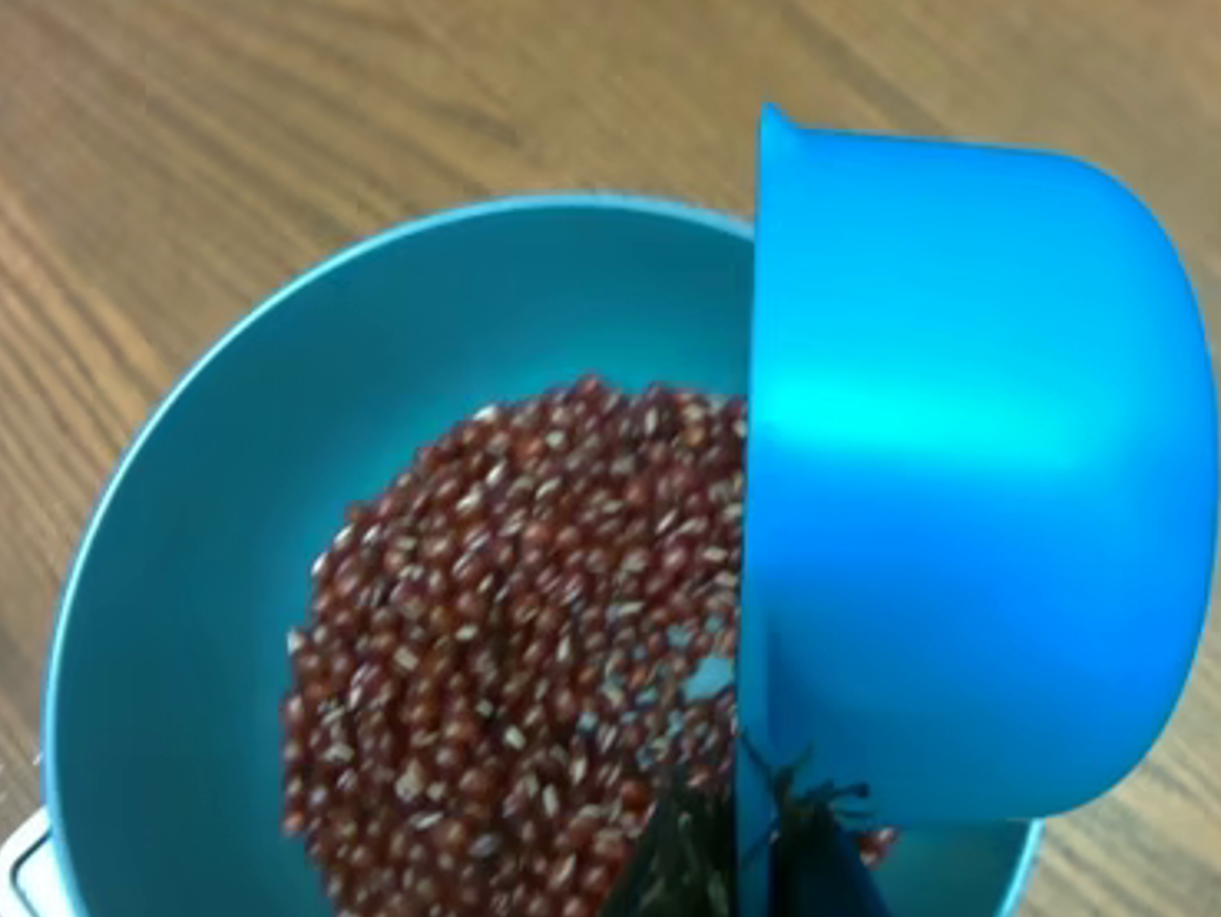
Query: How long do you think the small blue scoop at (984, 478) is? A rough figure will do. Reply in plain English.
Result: My estimate is 7 cm.
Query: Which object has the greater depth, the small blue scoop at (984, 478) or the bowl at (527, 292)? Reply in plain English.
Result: The bowl is further away.
